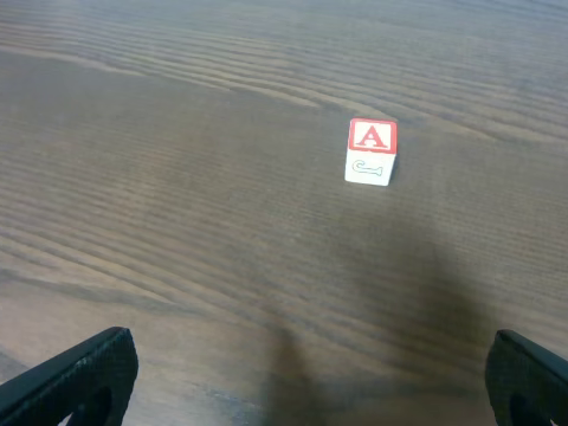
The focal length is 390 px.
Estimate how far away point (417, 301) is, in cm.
21.2
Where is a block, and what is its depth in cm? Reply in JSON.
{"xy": [372, 141], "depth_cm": 24.0}
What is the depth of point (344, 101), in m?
0.312
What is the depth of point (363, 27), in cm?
37.7
